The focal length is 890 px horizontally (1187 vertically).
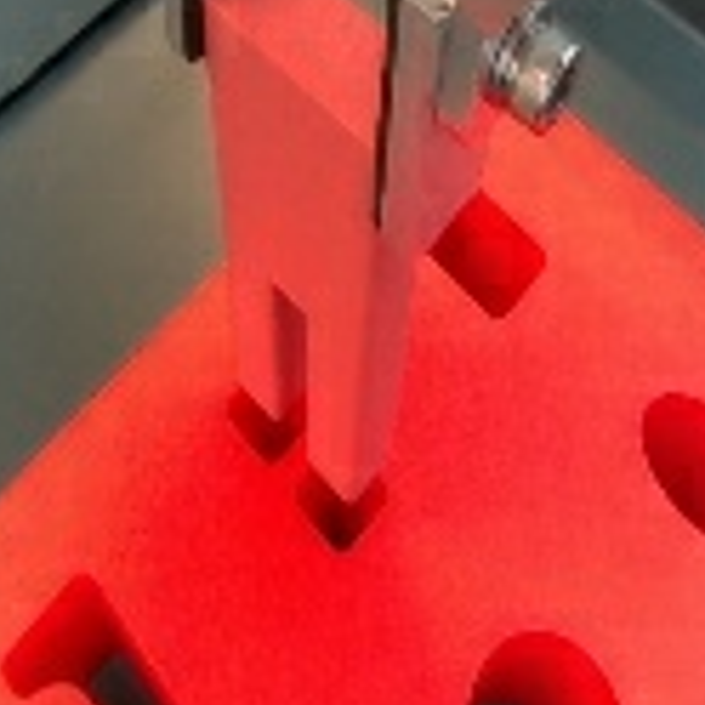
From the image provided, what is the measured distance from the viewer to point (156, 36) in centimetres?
34.1

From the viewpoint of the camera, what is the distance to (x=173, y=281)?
0.30 m

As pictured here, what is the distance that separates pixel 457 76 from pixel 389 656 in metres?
0.13

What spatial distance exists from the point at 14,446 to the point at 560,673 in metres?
0.17

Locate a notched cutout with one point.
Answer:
[99, 690]

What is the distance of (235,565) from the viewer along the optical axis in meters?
0.21

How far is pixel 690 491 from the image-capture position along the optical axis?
25.8cm

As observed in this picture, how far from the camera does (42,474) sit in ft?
0.72

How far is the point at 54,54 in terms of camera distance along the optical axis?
330mm

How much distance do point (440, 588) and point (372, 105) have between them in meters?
0.11

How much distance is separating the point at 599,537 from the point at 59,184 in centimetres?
20.3

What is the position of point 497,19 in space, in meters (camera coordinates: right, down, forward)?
(0.017, -0.029, 0.105)

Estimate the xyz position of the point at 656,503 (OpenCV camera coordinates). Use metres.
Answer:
(0.075, 0.028, 0.229)

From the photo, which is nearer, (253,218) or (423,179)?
(423,179)

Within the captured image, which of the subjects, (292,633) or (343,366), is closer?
(343,366)

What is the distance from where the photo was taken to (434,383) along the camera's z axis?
23.7 cm

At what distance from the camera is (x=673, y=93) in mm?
347

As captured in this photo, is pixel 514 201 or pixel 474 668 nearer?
pixel 474 668
